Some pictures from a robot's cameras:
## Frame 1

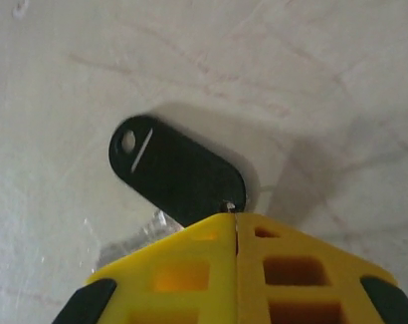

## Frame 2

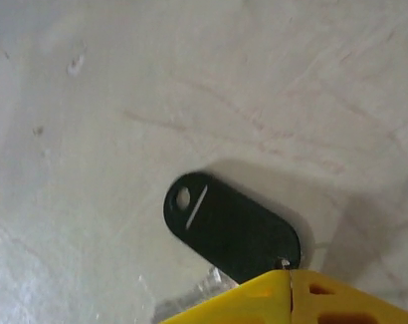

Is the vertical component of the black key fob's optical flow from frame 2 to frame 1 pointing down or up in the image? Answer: up
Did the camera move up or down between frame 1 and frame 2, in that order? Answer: up
